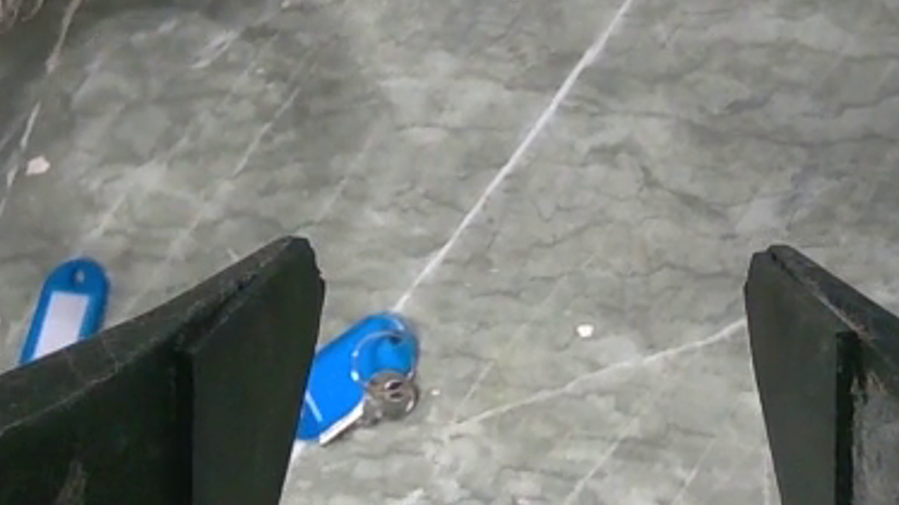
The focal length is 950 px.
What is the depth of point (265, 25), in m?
0.317
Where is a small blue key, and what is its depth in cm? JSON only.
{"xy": [361, 385], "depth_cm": 27.7}
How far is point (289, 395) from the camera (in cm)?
13.6
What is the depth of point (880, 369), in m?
0.090
